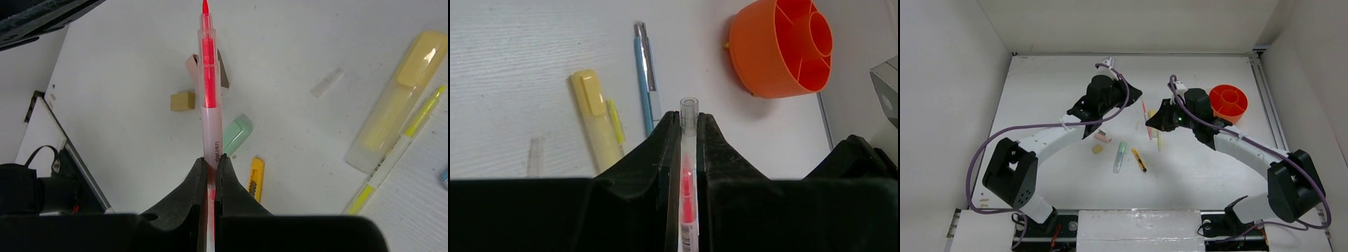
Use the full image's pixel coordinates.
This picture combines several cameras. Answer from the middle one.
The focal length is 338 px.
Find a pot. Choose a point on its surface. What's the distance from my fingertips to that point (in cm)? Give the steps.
Where the fingertips would meet: pixel (691, 119), depth ≈ 14.9 cm
Pot: pixel (780, 43), depth ≈ 45.5 cm
Ahead = object depth - fingertip depth = 45.5 - 14.9 = 30.6 cm
Right of the fingertips ≈ 10.8 cm
Down from the fingertips ≈ -6.8 cm
Straight-line distance = sqrt(ahead^2 + right^2 + down^2) = sqrt(30.6^2 + 10.8^2 + (-6.8)^2) = 33.2 cm
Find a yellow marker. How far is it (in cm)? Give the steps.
Position in the image: (595, 129)
Opposite edges: (583, 124), (608, 116)
Size in pixels = sqrt((608 - 583)^2 + (124 - 116)^2) = 26 px
True size ≈ 2.4 cm
Distance = focal length * true size / size in pixels = 338 * 2.4 / 26 = 31.2 cm
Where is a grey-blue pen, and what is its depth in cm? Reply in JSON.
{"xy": [644, 78], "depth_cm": 37.2}
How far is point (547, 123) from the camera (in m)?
0.30
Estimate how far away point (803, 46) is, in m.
0.43
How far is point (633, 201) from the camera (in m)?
0.04
